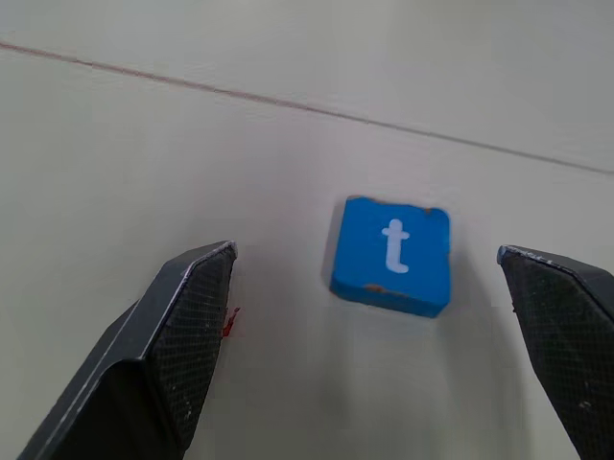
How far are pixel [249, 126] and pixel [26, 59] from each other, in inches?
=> 4 in
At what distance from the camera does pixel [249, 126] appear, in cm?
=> 14 cm
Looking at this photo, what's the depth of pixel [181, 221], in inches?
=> 5 in
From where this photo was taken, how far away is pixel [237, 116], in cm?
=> 14 cm
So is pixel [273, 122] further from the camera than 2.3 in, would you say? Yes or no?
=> yes
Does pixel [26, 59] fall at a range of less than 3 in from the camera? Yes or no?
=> no
